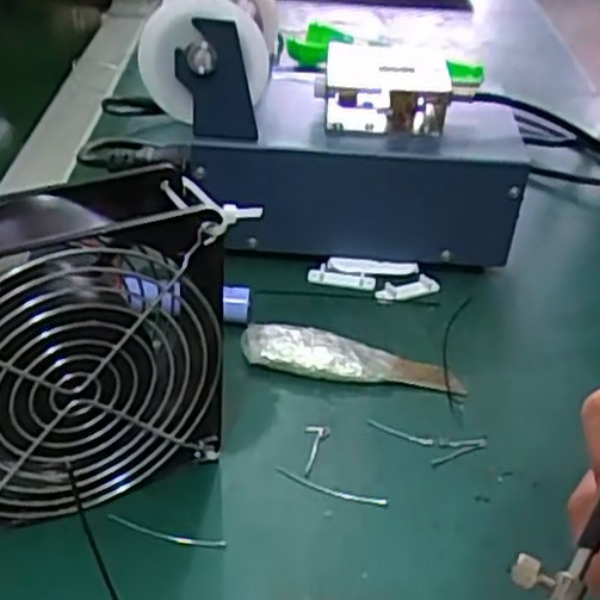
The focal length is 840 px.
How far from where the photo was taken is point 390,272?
0.480 metres

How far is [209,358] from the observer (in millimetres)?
319

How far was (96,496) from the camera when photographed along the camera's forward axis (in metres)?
0.326

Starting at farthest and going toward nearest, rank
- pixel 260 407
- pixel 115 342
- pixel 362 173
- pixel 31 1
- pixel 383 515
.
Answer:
1. pixel 31 1
2. pixel 362 173
3. pixel 260 407
4. pixel 383 515
5. pixel 115 342

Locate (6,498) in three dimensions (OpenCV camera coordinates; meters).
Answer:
(-0.109, 0.074, 0.305)

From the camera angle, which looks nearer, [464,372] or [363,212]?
[464,372]

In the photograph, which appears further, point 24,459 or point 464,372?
point 464,372

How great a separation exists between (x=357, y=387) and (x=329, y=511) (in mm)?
79

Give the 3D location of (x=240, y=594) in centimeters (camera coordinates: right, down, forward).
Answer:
(-2.2, 10.8, 30.4)

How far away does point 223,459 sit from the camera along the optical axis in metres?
0.356

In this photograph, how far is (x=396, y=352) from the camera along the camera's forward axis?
1.373ft

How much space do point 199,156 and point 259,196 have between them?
39 mm

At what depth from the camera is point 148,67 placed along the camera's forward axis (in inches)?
17.15

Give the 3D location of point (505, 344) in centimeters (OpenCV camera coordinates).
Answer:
(10.5, 2.3, 44.0)

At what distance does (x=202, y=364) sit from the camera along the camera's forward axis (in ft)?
1.048

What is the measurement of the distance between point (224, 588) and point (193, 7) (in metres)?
0.272

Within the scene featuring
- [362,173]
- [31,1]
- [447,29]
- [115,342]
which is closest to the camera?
[115,342]

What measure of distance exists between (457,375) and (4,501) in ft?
0.718

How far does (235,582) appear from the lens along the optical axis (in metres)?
0.308

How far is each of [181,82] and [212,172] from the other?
0.049m

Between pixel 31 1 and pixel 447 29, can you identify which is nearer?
pixel 447 29

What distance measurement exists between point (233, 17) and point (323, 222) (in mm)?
116

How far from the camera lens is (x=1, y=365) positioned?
0.892ft
